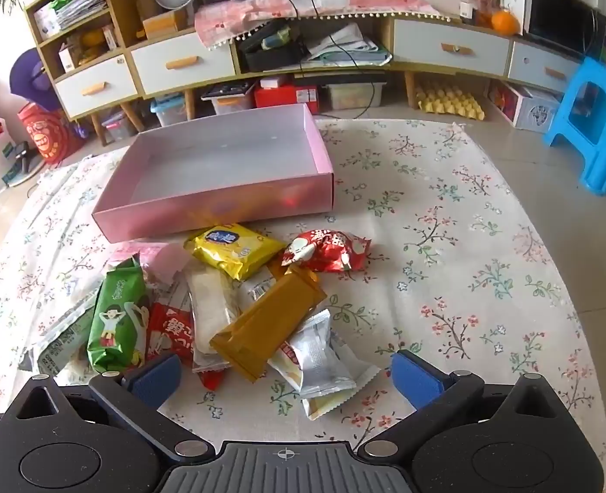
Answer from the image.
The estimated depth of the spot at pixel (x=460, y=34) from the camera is 85.3 centimetres.
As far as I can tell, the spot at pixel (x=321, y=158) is 34.9 centimetres from the camera.
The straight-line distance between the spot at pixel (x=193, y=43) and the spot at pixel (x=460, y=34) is 90.9 centimetres.
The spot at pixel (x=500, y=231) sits 30.8 centimetres from the camera.
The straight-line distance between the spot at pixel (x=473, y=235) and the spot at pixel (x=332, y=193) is 15.5 centimetres.
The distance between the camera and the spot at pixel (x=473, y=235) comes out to 30.7 centimetres.
